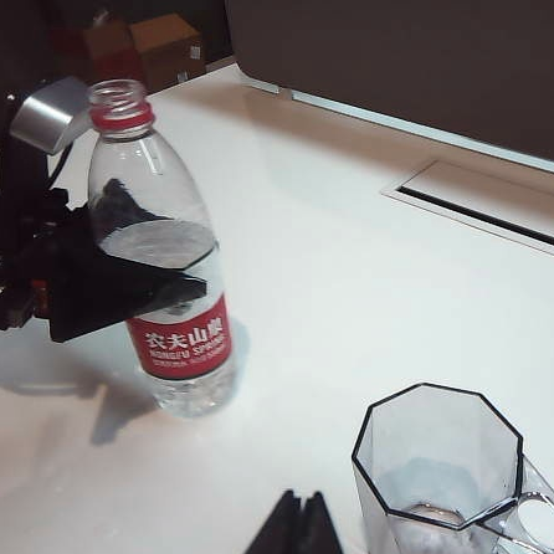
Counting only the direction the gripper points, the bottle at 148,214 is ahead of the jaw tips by 22.8 cm.
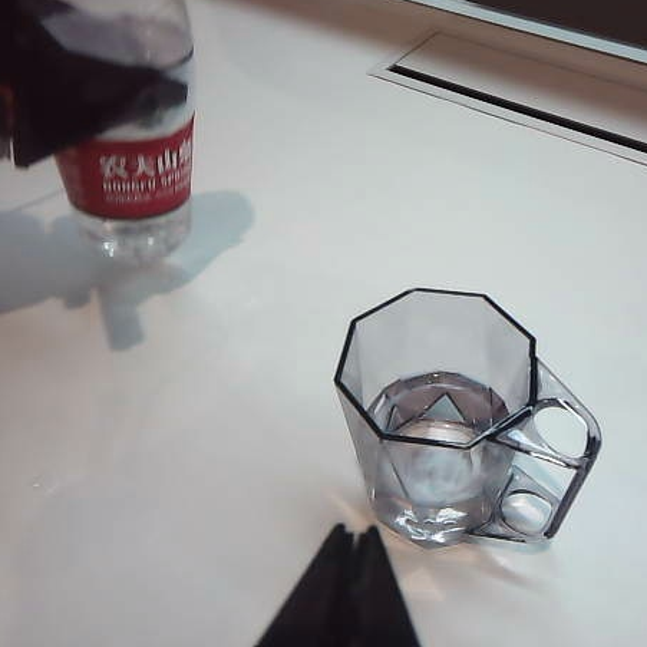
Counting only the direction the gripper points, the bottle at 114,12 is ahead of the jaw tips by 24.6 cm.
